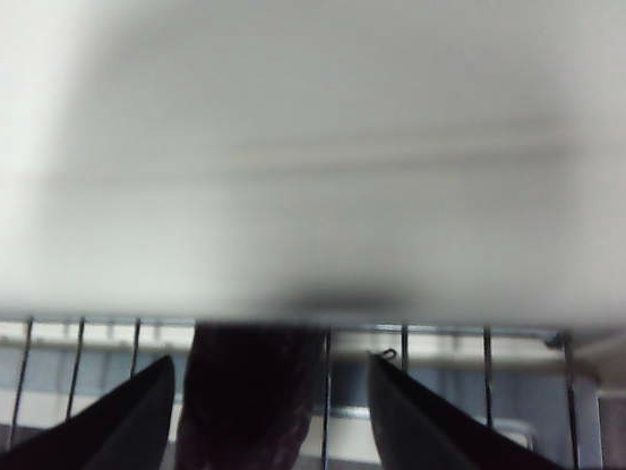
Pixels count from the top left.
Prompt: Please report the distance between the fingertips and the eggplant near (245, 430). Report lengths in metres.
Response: 0.013 m.

